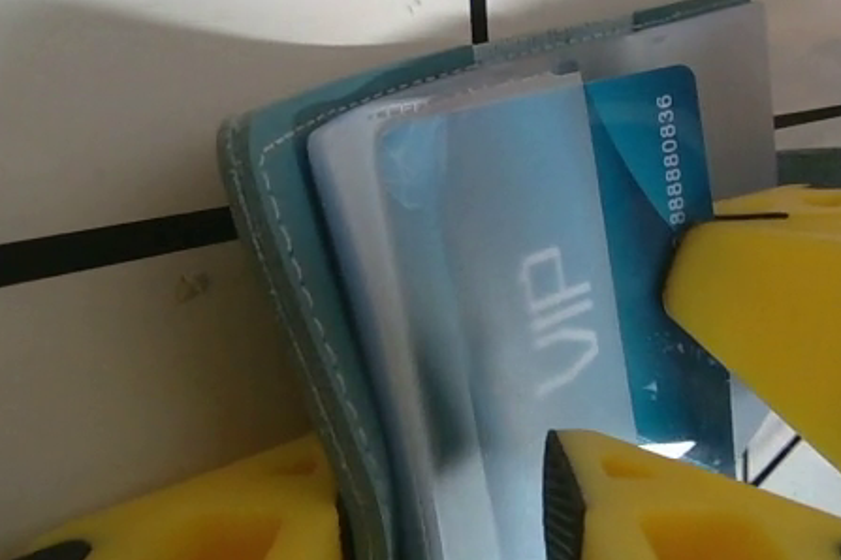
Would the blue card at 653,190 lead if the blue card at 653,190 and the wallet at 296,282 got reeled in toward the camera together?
no

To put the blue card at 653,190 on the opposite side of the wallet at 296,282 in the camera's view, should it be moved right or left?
left

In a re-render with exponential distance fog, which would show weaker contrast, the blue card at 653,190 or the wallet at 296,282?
the blue card

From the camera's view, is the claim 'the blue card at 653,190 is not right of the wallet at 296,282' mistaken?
yes

